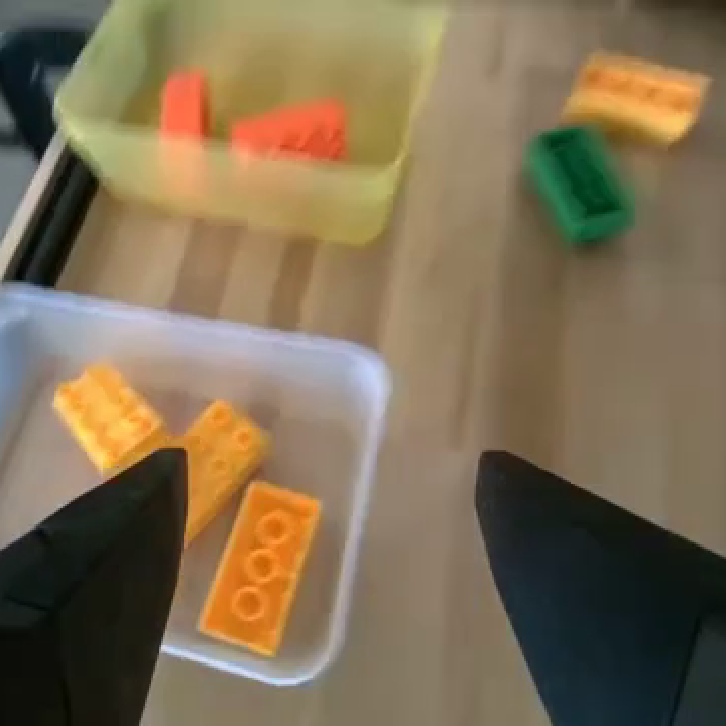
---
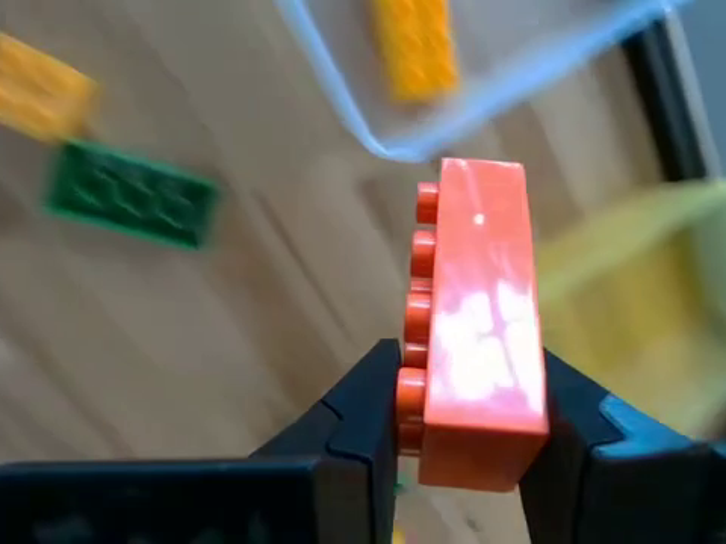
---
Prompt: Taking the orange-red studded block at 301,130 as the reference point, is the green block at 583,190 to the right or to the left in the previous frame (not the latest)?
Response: right

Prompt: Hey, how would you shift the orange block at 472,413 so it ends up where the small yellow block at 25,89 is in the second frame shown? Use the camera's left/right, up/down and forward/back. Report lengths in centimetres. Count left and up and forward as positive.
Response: 15.9, 9.3, 11.7

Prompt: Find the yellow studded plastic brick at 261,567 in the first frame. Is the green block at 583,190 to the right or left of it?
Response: right

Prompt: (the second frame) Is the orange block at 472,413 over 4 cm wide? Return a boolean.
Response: false

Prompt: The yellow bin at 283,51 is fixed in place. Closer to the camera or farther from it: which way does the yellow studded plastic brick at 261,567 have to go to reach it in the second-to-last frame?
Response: farther

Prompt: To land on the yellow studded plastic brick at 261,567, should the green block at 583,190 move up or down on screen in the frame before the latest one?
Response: down

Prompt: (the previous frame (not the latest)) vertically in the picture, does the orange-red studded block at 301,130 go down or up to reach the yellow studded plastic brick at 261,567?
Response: down

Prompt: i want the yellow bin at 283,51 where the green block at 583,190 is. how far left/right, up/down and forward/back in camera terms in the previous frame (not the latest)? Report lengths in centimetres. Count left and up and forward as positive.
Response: -16.2, -11.0, -7.3

